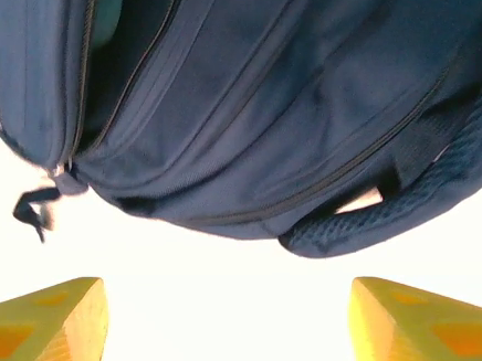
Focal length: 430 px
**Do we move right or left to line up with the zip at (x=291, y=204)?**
right

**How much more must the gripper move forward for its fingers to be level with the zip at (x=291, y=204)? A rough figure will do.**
8 cm

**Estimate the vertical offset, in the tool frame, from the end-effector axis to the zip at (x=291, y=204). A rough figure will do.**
3 cm down

